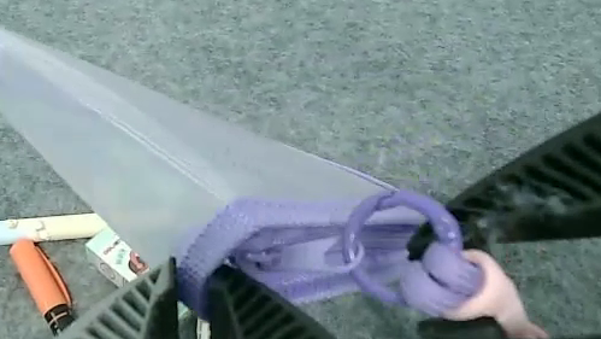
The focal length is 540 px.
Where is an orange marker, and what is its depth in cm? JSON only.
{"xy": [39, 279], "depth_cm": 25.0}
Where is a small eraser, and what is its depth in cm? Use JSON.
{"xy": [112, 255], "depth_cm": 25.8}
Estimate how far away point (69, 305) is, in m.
0.25
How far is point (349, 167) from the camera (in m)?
0.33
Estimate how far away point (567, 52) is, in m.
0.44
